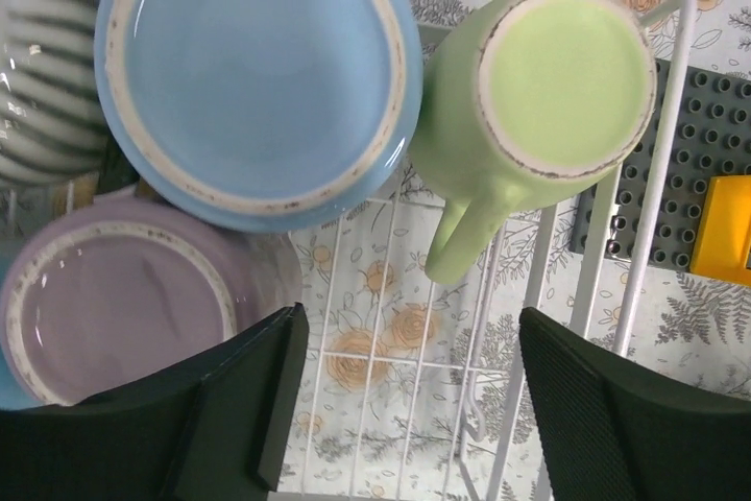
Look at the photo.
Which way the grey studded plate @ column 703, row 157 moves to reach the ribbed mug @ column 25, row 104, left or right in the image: left.
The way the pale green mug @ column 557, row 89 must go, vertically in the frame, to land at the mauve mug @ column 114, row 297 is down.
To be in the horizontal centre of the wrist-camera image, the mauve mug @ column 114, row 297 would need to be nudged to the right.
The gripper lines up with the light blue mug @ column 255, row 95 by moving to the left.
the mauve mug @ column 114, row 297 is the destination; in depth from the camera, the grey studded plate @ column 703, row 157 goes closer
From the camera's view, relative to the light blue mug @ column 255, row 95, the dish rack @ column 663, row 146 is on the right.
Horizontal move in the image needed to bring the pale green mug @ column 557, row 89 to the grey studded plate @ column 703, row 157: right.
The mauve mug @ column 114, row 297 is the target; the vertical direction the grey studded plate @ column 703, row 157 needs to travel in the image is down.
